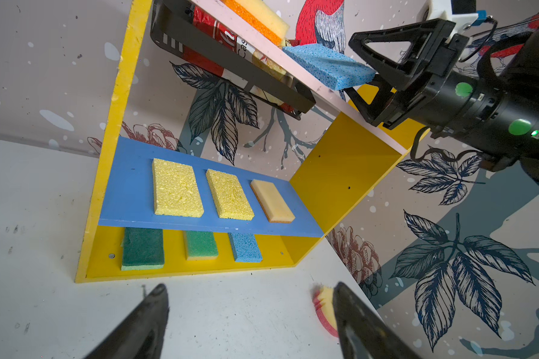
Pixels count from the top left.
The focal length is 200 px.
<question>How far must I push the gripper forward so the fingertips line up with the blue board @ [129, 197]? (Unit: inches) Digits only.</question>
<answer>7.9</answer>
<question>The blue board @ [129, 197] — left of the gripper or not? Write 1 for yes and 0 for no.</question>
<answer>1</answer>
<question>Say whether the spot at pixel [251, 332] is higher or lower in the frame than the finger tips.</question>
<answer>lower</answer>
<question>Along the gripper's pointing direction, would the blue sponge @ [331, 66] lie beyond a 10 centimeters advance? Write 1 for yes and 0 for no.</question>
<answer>1</answer>
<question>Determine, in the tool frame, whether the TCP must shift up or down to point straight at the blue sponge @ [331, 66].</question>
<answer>up</answer>
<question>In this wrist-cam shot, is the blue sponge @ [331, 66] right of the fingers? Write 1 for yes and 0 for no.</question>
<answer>1</answer>
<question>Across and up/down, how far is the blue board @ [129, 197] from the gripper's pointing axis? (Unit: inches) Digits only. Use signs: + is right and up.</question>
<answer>(-7.2, -3.1)</answer>
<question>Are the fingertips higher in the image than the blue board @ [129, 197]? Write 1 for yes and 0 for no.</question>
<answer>0</answer>
